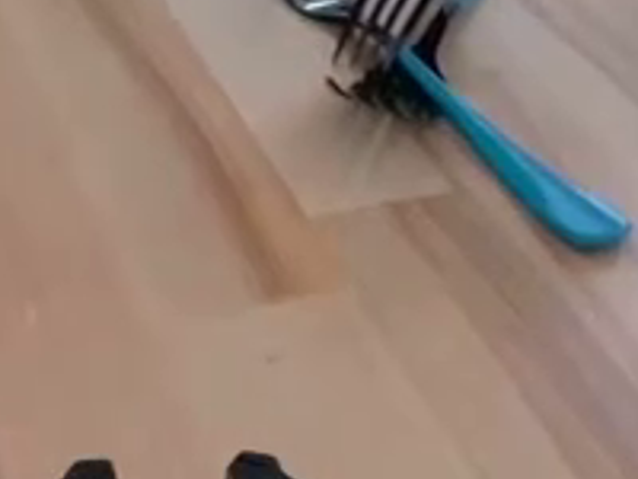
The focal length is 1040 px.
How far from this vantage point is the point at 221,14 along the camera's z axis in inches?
13.60

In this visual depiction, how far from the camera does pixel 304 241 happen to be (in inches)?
10.48

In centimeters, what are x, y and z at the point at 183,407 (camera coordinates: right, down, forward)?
(-2.9, 3.6, 22.0)

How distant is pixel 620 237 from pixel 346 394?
0.294 feet

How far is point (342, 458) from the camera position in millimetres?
217

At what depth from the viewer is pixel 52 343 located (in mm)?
227

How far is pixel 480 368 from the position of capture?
24.2cm

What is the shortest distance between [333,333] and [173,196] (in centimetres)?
6.0

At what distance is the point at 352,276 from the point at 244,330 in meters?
0.033

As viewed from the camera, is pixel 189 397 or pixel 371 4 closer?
pixel 189 397

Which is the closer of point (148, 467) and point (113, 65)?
point (148, 467)

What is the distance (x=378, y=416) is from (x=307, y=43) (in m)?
0.150

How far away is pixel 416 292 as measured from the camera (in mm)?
258

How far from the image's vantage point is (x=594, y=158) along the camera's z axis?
12.17 inches

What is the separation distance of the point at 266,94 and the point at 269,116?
11mm

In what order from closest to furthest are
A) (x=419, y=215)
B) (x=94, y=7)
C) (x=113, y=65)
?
(x=419, y=215)
(x=113, y=65)
(x=94, y=7)

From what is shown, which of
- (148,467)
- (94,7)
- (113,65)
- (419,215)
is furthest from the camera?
(94,7)

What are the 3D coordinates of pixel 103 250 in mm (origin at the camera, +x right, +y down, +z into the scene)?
(-53, 3, 253)

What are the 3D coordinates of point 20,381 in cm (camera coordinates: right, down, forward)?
(-6.5, 3.1, 21.8)

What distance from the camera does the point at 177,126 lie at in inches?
11.64

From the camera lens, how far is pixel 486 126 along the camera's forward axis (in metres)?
0.304

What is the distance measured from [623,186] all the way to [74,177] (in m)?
0.146

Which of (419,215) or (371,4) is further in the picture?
(371,4)
